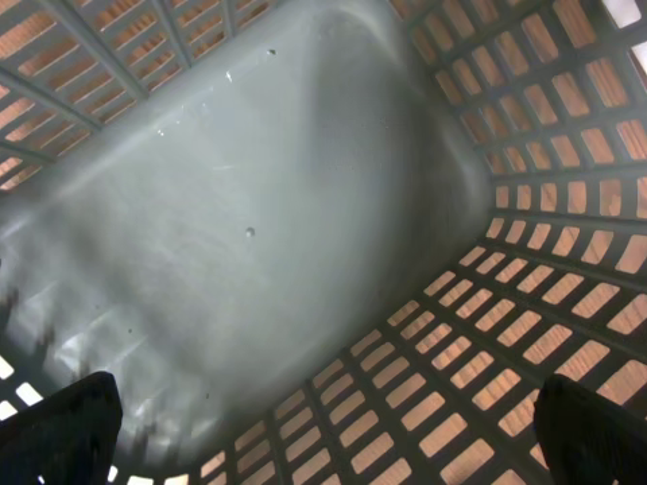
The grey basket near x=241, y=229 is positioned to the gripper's left.
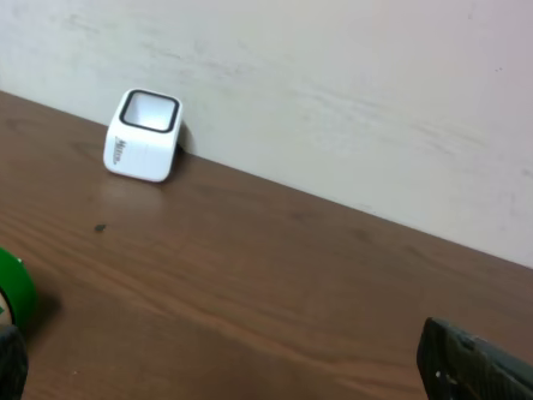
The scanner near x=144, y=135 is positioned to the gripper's left.
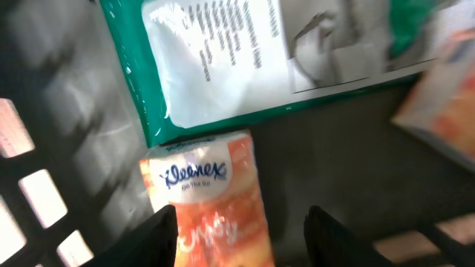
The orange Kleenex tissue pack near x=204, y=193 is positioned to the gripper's left.
